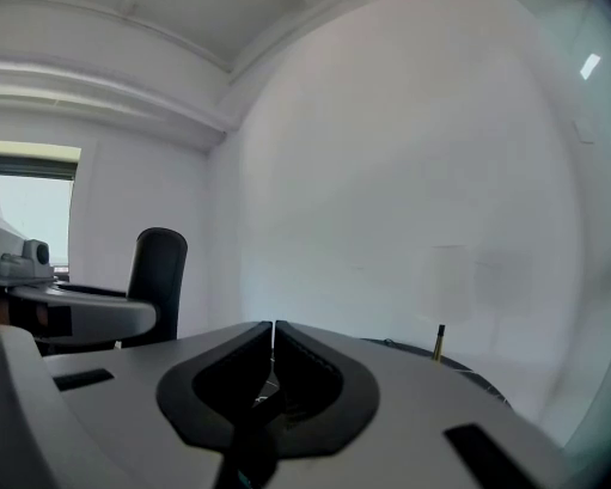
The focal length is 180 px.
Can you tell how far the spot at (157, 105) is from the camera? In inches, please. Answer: Close to 28.8 inches.
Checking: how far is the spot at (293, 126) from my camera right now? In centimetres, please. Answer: Roughly 86.2 centimetres from the viewpoint.
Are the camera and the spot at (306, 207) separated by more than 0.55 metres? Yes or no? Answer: yes
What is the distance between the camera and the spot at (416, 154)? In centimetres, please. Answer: The spot at (416, 154) sits about 58.2 centimetres away.
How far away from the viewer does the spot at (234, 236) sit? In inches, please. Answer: The camera is 45.7 inches from the spot at (234, 236).
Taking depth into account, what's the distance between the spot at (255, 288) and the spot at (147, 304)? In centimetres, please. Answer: About 101.4 centimetres apart.
